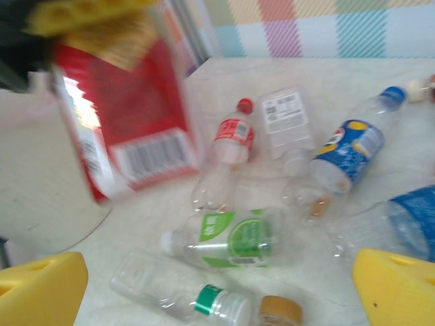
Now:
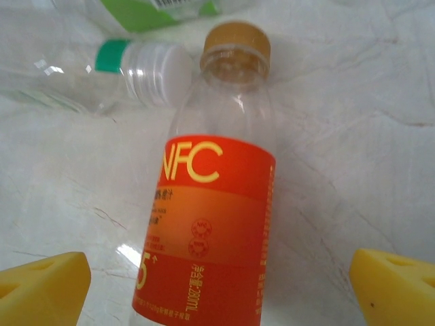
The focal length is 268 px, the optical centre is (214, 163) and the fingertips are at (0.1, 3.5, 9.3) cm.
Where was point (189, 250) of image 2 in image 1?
out of view
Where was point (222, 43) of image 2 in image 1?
[272, 314]
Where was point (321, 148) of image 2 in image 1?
out of view
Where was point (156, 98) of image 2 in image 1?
out of view
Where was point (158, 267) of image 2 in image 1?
out of view
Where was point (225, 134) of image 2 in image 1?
out of view
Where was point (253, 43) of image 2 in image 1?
[291, 314]
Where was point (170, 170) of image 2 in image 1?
out of view
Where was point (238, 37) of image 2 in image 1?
[282, 311]
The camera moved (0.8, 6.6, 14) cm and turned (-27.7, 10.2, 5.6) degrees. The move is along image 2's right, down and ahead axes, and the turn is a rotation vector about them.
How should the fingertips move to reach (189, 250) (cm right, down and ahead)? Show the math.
Match in image 1: out of view, so can't triangulate
Estimated depth ≈ 10.3 cm
Right of the camera = (x − centre x) × depth ÷ focal length = (189 − 214) × 10.3 ÷ 268 = -1.0 cm
Down from the camera = (y − centre y) × depth ÷ focal length = (250 − 163) × 10.3 ÷ 268 = 3.3 cm
Offset = (right, down, depth) − fingertips = (-1.0, 3.3, 10.3) − (0.1, 3.5, 9.3) = (-1.1, -0.2, 1.0) cm
Would closing now pinch that exact spot? maybe
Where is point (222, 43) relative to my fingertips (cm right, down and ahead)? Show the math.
Match in image 1: (272, 314)
Lens distortion: small
With the camera's turn undone = (272, 314) rotated by (27.7, -10.2, -5.6) degrees = (225, 166)
Disparity in y = 166 − 43 = 123 px
Pixels from centre = 166 − 163 = 3 px
Depth = (focal length × move down − pixels from centre × move ahead) ÷ disparity = (268 × 6.6 − 3 × 14) ÷ 123 = (1768.8 − 42) ÷ 123 = 1726.8 ÷ 123 = 14.0 cm
Right of the camera = (x − centre x) × depth ÷ focal length = (222 − 214) × 14.0 ÷ 268 = 0.4 cm
Down from the camera = (y − centre y) × depth ÷ focal length = (43 − 163) × 14.0 ÷ 268 = -6.3 cm
Offset = (right, down, depth) − fingertips = (0.4, -6.3, 14.0) − (0.1, 3.5, 9.3) = (0.3, -9.8, 4.7) cm
Would closing now pinch that exact spot? no
